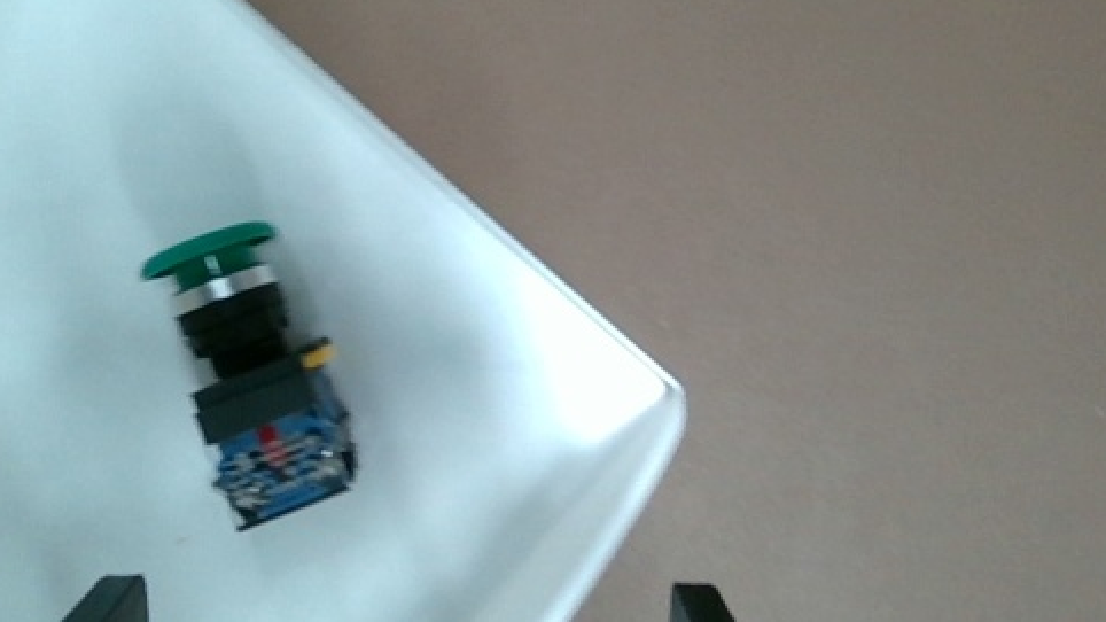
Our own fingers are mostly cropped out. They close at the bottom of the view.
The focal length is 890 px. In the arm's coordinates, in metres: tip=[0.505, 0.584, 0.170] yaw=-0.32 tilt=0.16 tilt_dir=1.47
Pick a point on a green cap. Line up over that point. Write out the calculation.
Green cap: at (219, 253)
Going straight down, the gripper lands at: (449, 495)
Error right in the image ≈ -0.061 m
Error up in the image ≈ 0.072 m
Image right, in the arm's axes = (cos(yaw), sin(yaw)) = (cos(-0.32), sin(-0.32)) = (0.949, -0.315)
Image up, in the arm's axes = (-sin(yaw), cos(yaw)) = (0.315, 0.949)
Move = error right * image right + error up * image up = -0.061 * (0.949, -0.315) + 0.072 * (0.315, 0.949) = (-0.035, 0.088) m
New position = tip + move = (0.505, 0.584) + (-0.035, 0.088) = (0.470, 0.672) m
Distance to move = sqrt((-0.035)^2 + 0.088^2) = 0.095 m
Lined up before the move (within 0.02 m)? 0.095 >= 0.02, so no
